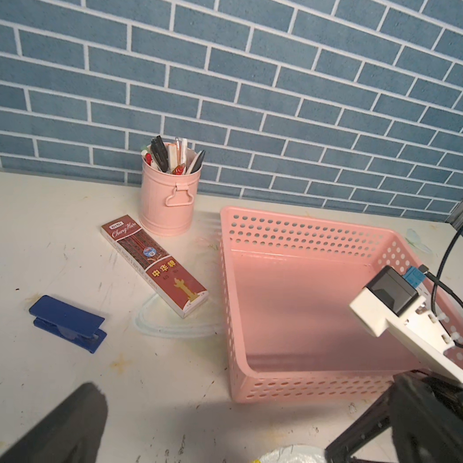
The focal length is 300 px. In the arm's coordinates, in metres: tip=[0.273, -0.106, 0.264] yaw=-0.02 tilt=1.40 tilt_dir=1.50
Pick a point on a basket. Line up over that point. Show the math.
Basket: at (308, 226)
Where the gripper would land: below the image
Error right in the image ≈ 0.167 m
Error up in the image ≈ 0.346 m
Image right, in the arm's axes = (cos(yaw), sin(yaw)) = (cos(-0.02), sin(-0.02)) = (1.000, -0.020)
Image up, in the arm's axes = (-sin(yaw), cos(yaw)) = (0.020, 1.000)
Move = error right × image right + error up × image up = 0.167 × (1.000, -0.020) + 0.346 × (0.020, 1.000) = (0.174, 0.343) m
Goal = tip + move = (0.273, -0.106) + (0.174, 0.343) = (0.447, 0.237) m
Length of the move = √(0.174² + 0.343²) = 0.385 m
Lined up to begin with (within 0.02 m)? 0.385 ≥ 0.02, so no
